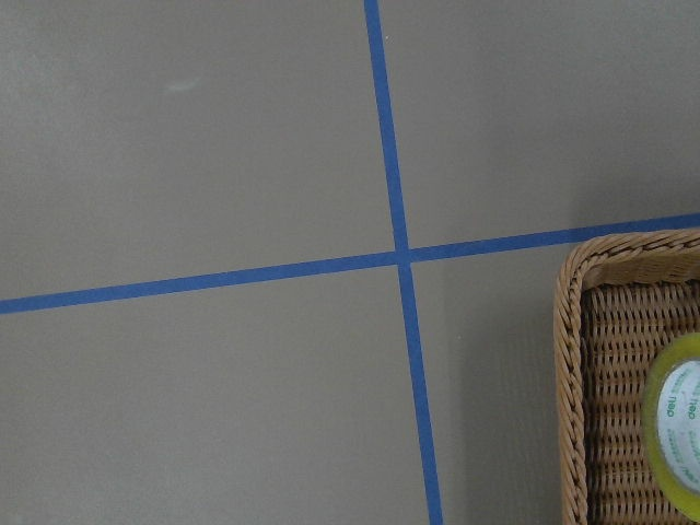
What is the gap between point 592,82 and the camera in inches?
14.69

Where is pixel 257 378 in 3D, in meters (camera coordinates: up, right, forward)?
(-0.085, -0.069, 0.376)

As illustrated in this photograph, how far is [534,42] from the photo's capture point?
0.372 metres

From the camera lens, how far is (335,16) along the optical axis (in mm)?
372

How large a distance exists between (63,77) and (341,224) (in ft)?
0.759

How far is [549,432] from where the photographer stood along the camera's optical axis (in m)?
0.377

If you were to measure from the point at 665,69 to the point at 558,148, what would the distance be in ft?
0.324

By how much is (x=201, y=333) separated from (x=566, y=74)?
0.329 m

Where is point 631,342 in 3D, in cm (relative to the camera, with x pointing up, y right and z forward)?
(-5.6, 20.1, 36.2)

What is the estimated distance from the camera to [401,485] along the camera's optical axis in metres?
0.377

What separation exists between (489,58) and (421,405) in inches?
10.26

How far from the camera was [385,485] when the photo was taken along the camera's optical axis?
0.377m

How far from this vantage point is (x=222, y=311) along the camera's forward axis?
376 mm

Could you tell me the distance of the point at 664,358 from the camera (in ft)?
1.132

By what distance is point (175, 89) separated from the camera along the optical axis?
1.222 feet

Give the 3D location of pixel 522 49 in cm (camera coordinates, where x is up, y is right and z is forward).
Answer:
(15.8, 12.6, 37.2)

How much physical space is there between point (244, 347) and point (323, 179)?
137 millimetres

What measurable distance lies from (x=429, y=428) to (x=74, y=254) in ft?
0.959
